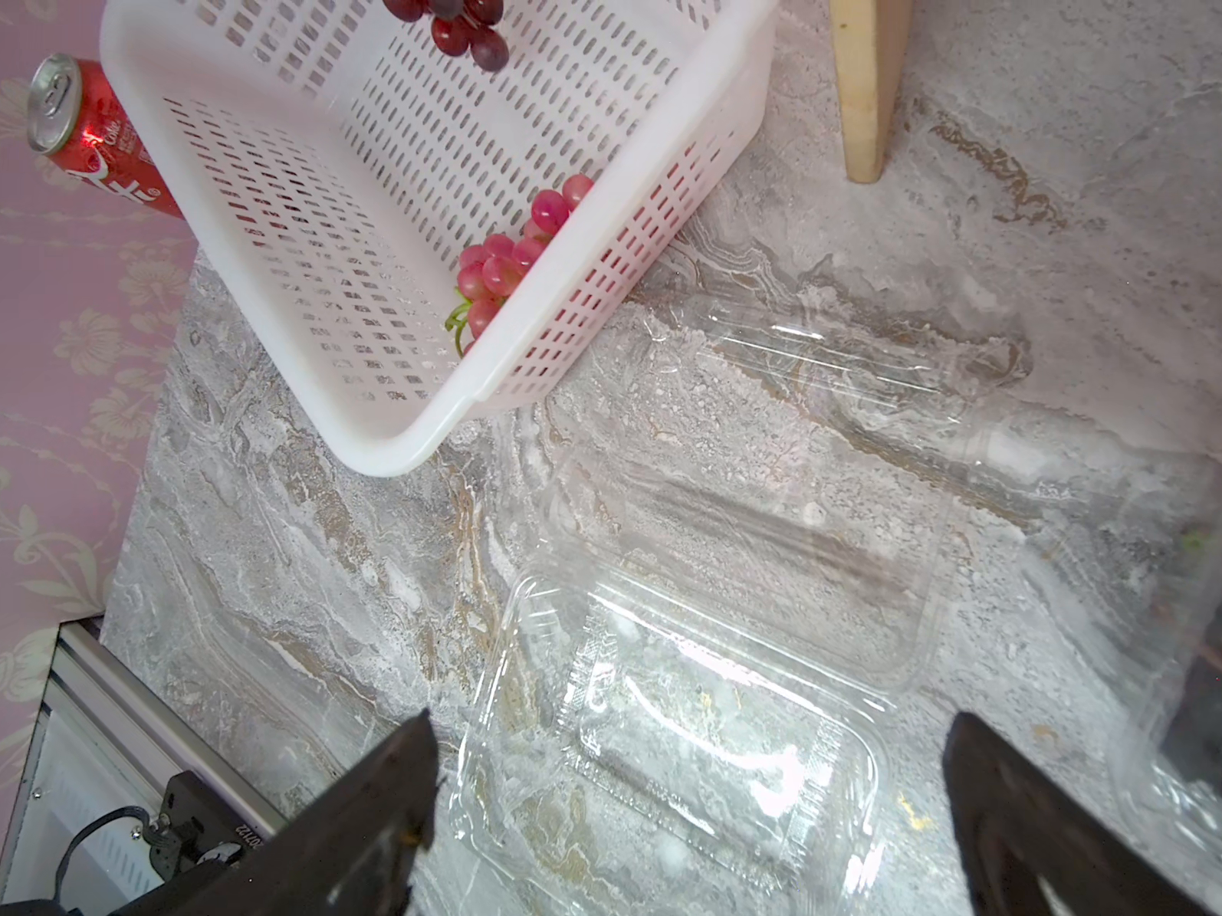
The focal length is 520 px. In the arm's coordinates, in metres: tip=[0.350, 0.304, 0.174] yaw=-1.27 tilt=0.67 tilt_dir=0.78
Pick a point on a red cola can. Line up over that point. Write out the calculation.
Red cola can: pixel (80, 132)
Spot straight below the gripper: (800, 607)
Error right in the image ≈ -0.370 m
Error up in the image ≈ 0.231 m
Image right, in the arm's axes = (cos(yaw), sin(yaw)) = (cos(-1.27), sin(-1.27)) = (0.296, -0.955)
Image up, in the arm's axes = (-sin(yaw), cos(yaw)) = (0.955, 0.296)
Move = error right · image right + error up · image up = -0.370 · (0.296, -0.955) + 0.231 · (0.955, 0.296) = (0.111, 0.422) m
New position = tip + move = (0.350, 0.304) + (0.111, 0.422) = (0.461, 0.726) m
Distance to move = √(0.111² + 0.422²) = 0.436 m
Lined up to begin with (within 0.02 m)? 0.436 ≥ 0.02, so no
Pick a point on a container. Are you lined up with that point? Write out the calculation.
Container: pixel (346, 155)
Spot straight below the gripper: (800, 607)
Error right in the image ≈ -0.308 m
Error up in the image ≈ 0.273 m
Image right, in the arm's axes = (cos(yaw), sin(yaw)) = (cos(-1.27), sin(-1.27)) = (0.296, -0.955)
Image up, in the arm's axes = (-sin(yaw), cos(yaw)) = (0.955, 0.296)
Move = error right · image right + error up · image up = -0.308 · (0.296, -0.955) + 0.273 · (0.955, 0.296) = (0.170, 0.375) m
New position = tip + move = (0.350, 0.304) + (0.170, 0.375) = (0.520, 0.679) m
Distance to move = √(0.170² + 0.375²) = 0.412 m
Lined up (within 0.02 m)? 0.412 ≥ 0.02, so no
